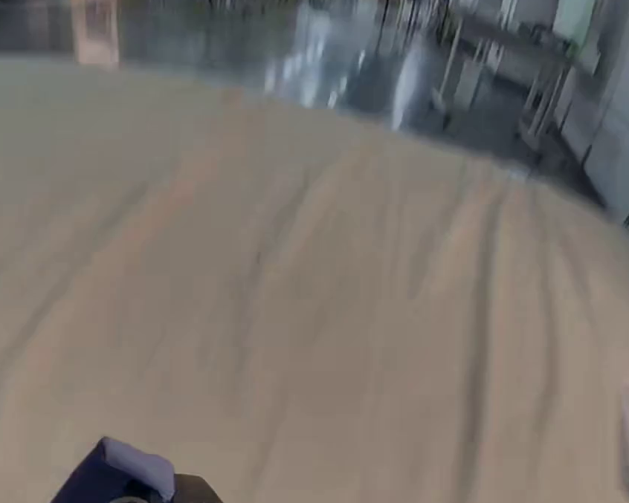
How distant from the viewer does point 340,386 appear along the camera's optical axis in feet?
1.060

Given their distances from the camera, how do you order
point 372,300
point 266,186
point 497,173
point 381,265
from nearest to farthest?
point 372,300
point 381,265
point 266,186
point 497,173

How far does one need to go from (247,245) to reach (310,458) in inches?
8.89

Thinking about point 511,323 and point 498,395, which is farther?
point 511,323

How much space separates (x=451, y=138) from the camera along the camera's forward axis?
2.606 metres

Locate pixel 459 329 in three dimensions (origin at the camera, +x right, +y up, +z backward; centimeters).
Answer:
(14.9, -7.2, -41.3)

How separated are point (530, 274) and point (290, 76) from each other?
2797 millimetres

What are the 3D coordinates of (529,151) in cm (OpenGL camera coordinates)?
(162.0, 73.2, -290.2)

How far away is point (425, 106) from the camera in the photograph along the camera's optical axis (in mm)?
3068

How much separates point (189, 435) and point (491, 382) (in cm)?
27.6

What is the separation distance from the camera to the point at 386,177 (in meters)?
0.633

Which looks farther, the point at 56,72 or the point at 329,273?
the point at 56,72

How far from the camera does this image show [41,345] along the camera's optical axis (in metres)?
0.268

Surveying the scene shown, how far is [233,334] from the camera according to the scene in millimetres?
333

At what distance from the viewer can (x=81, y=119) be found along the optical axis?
0.594 metres

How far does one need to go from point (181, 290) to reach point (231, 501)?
0.621ft

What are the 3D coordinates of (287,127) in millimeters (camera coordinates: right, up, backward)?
(-38, 210, -706)

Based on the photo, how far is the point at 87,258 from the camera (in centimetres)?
35.4

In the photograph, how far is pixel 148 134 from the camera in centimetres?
58.5

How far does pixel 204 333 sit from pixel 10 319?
165 mm

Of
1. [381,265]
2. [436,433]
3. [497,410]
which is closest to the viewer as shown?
[436,433]

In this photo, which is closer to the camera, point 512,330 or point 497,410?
point 497,410

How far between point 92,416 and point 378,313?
266mm
